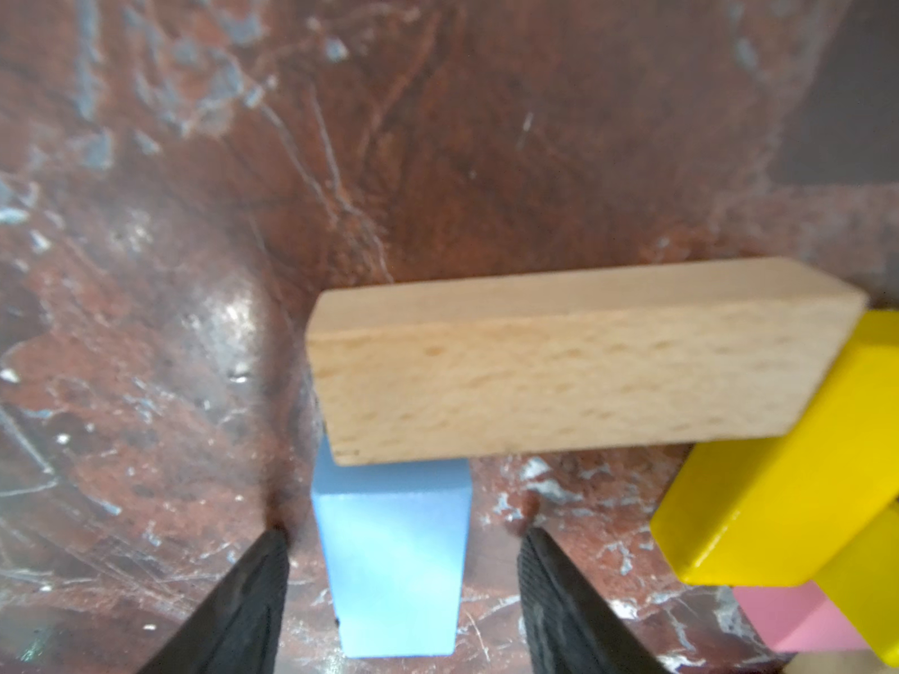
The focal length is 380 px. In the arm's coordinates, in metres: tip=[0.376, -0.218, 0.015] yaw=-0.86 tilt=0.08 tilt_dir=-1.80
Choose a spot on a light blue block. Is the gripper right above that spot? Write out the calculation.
Light blue block: at (392, 511)
Spot straight below the gripper: (404, 549)
Offset right in the picture ~ -0.002 m
Offset up in the picture ~ 0.031 m
Picture right, in the arm's axes = (cos(yaw), sin(yaw)) = (cos(-0.86), sin(-0.86)) = (0.652, -0.758)
Picture up, in the arm's axes = (-sin(yaw), cos(yaw)) = (0.758, 0.652)
Move = offset right * picture right + offset up * picture up = -0.002 * (0.652, -0.758) + 0.031 * (0.758, 0.652) = (0.022, 0.022) m
New position = tip + move = (0.376, -0.218) + (0.022, 0.022) = (0.398, -0.196) m
Distance to move = sqrt(0.022**2 + 0.022**2) = 0.031 m
Lined up (within 0.02 m)? 0.031 >= 0.02, so no
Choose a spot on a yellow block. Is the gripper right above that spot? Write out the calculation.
Yellow block: at (767, 504)
Spot straight below the gripper: (404, 549)
Offset right in the picture ~ 0.068 m
Offset up in the picture ~ 0.030 m
Picture right, in the arm's axes = (cos(yaw), sin(yaw)) = (cos(-0.86), sin(-0.86)) = (0.652, -0.758)
Picture up, in the arm's axes = (-sin(yaw), cos(yaw)) = (0.758, 0.652)
Move = offset right * picture right + offset up * picture up = 0.068 * (0.652, -0.758) + 0.030 * (0.758, 0.652) = (0.067, -0.032) m
New position = tip + move = (0.376, -0.218) + (0.067, -0.032) = (0.443, -0.250) m
Distance to move = sqrt(0.067**2 + (-0.032)**2) = 0.074 m
Lined up (within 0.02 m)? 0.074 >= 0.02, so no
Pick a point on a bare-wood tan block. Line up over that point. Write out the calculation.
Bare-wood tan block: at (692, 352)
Spot straight below the gripper: (404, 549)
Offset right in the picture ~ 0.041 m
Offset up in the picture ~ 0.063 m
Picture right, in the arm's axes = (cos(yaw), sin(yaw)) = (cos(-0.86), sin(-0.86)) = (0.652, -0.758)
Picture up, in the arm's axes = (-sin(yaw), cos(yaw)) = (0.758, 0.652)
Move = offset right * picture right + offset up * picture up = 0.041 * (0.652, -0.758) + 0.063 * (0.758, 0.652) = (0.074, 0.010) m
New position = tip + move = (0.376, -0.218) + (0.074, 0.010) = (0.450, -0.208) m
Distance to move = sqrt(0.074**2 + 0.010**2) = 0.075 m
Lined up already (within 0.02 m)? 0.075 >= 0.02, so no
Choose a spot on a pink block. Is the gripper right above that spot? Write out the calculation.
Pink block: at (800, 623)
Spot straight below the gripper: (404, 549)
Offset right in the picture ~ 0.097 m
Offset up in the picture ~ -0.013 m
Picture right, in the arm's axes = (cos(yaw), sin(yaw)) = (cos(-0.86), sin(-0.86)) = (0.652, -0.758)
Picture up, in the arm's axes = (-sin(yaw), cos(yaw)) = (0.758, 0.652)
Move = offset right * picture right + offset up * picture up = 0.097 * (0.652, -0.758) + (-0.013) * (0.758, 0.652) = (0.053, -0.082) m
New position = tip + move = (0.376, -0.218) + (0.053, -0.082) = (0.429, -0.300) m
Distance to move = sqrt(0.053**2 + (-0.082)**2) = 0.098 m
Lined up (within 0.02 m)? 0.098 >= 0.02, so no
